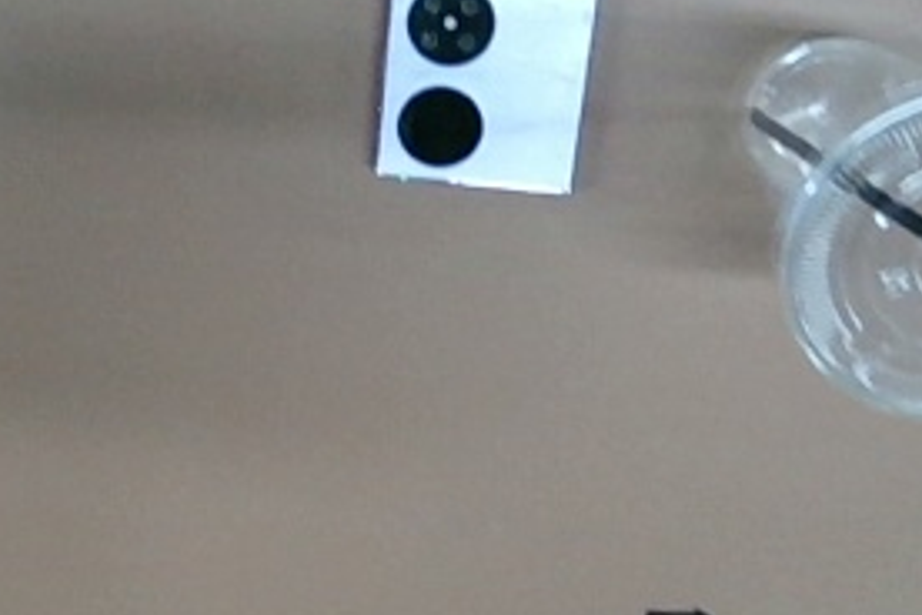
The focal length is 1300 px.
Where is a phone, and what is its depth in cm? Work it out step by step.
Location: (486, 75)
Edge pixels: (383, 66), (589, 82)
Size in the image = sqrt((589 - 383)**2 + (82 - 66)**2) = 207 px
Real size ~ 7.7 cm
Depth = focal length * real size / size in the image = 1300 * 7.7 / 207 = 48.4 cm
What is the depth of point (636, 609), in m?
0.56
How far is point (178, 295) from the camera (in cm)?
53.0
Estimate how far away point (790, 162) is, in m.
0.49
